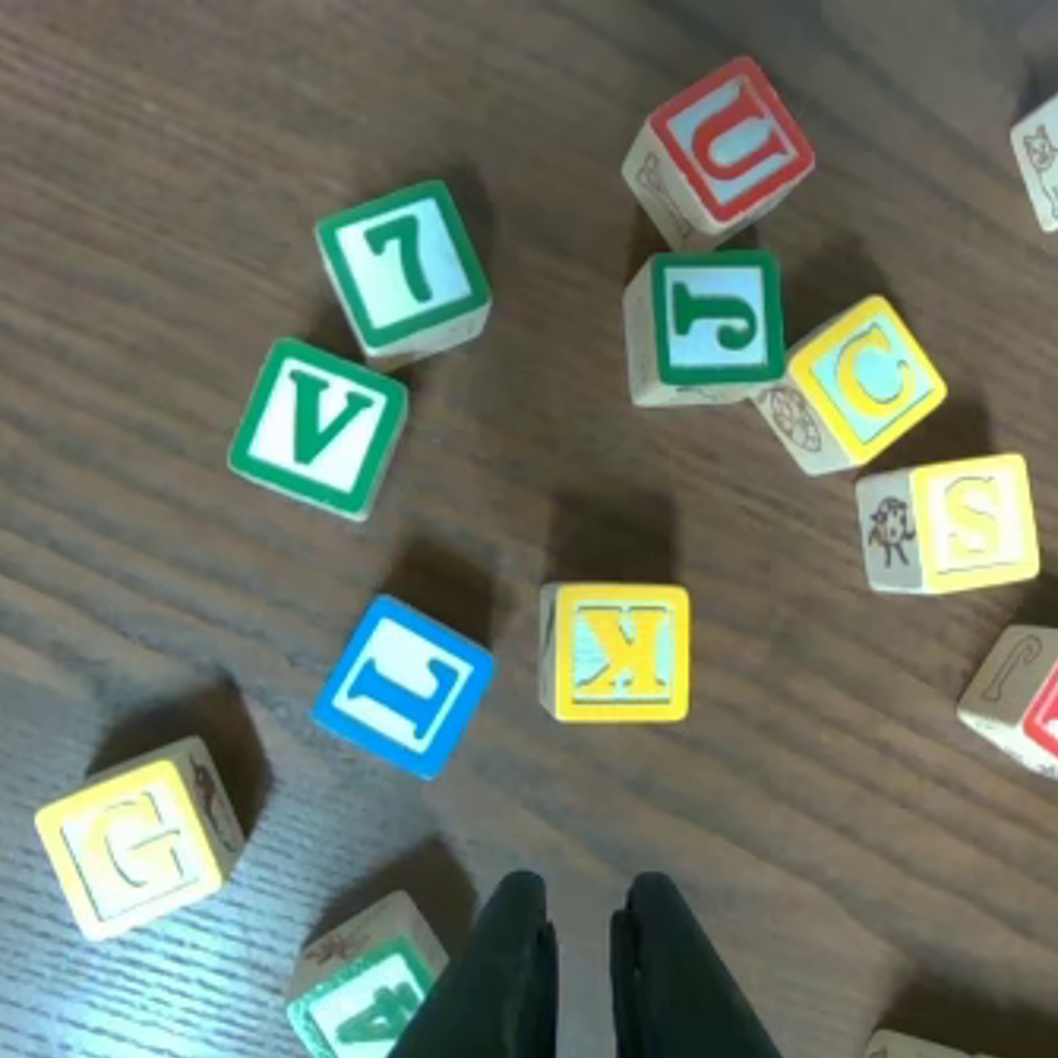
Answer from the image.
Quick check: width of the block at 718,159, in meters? About 0.040 m across.
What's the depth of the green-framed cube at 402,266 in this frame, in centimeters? 21.9 cm, roughly.
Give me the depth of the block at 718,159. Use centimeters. Its depth is about 23.0 cm.
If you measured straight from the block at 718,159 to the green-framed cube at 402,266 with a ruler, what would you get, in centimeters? It's about 7.5 cm.
